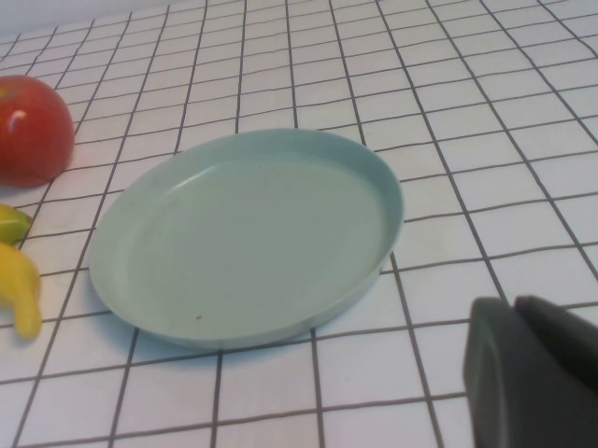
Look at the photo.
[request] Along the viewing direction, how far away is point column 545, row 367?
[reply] 88 mm
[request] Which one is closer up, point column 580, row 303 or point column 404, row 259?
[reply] Point column 580, row 303
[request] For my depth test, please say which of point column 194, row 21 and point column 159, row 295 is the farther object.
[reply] Point column 194, row 21
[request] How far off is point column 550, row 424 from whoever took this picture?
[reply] 73 mm
